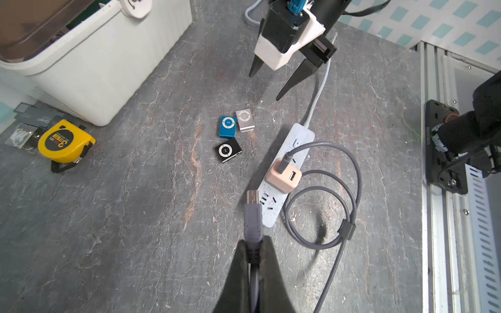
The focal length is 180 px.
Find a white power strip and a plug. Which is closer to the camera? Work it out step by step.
White power strip: at (272, 197), depth ≈ 26.5 cm
Plug: at (284, 180), depth ≈ 22.9 cm
Compare the depths: 22.9 < 26.5
Closer: plug
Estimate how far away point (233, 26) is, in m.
0.440
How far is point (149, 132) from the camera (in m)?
0.310
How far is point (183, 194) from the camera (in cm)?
27.9
